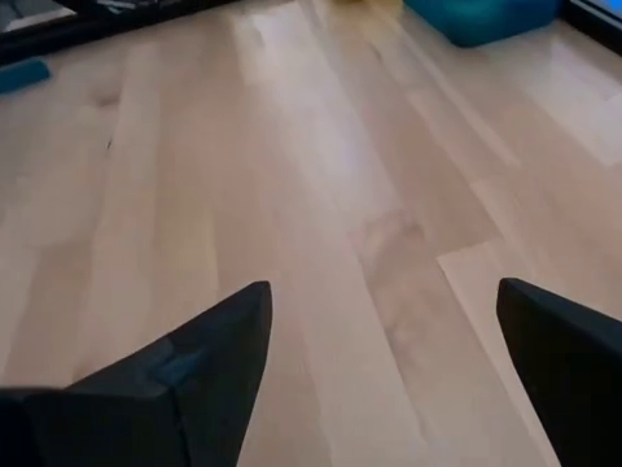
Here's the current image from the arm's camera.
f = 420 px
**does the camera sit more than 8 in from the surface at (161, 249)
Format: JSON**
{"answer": true}

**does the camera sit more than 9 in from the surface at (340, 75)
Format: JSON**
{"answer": true}

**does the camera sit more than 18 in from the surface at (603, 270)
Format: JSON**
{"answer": false}

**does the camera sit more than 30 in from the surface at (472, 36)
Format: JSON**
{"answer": false}

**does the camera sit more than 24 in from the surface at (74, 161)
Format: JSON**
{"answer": false}

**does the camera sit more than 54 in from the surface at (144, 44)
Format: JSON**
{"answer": false}

